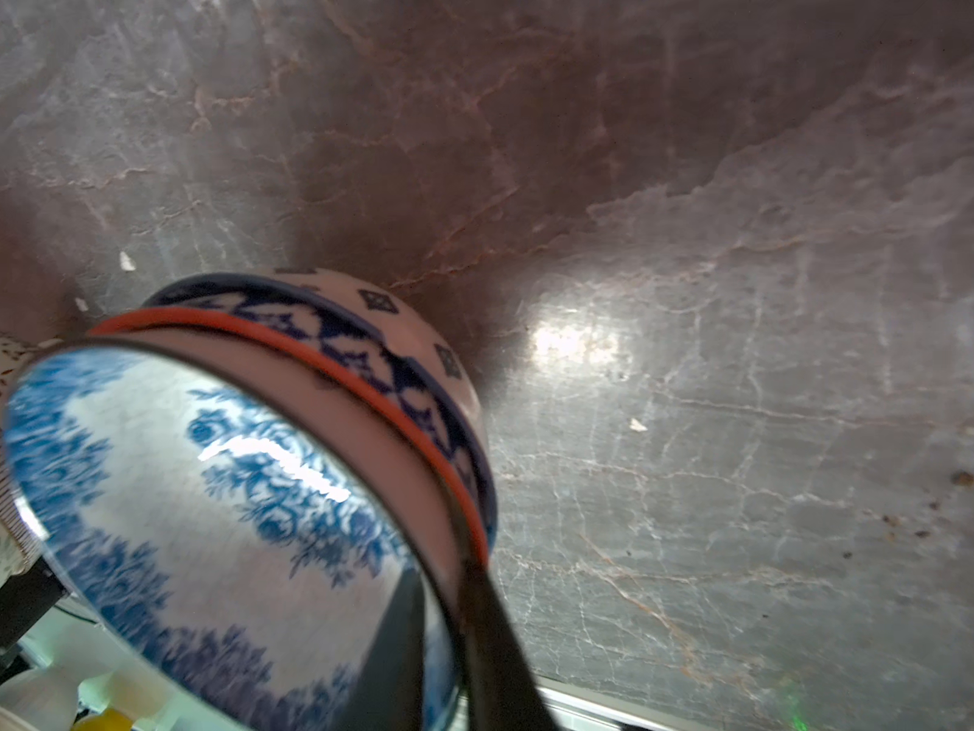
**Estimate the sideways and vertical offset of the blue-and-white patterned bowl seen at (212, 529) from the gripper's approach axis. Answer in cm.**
7.6 cm to the left, 2.1 cm down

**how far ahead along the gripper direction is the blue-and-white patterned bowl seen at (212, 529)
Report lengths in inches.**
1.4 in

